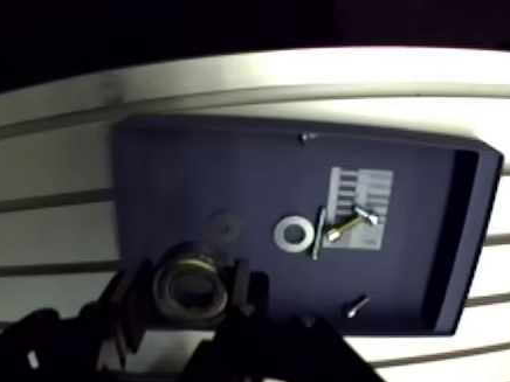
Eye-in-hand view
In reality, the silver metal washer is 2.3 cm wide.
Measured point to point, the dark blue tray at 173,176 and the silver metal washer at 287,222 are 7.0 cm apart.
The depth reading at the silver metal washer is 25.9 cm.
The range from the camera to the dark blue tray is 25.1 cm.
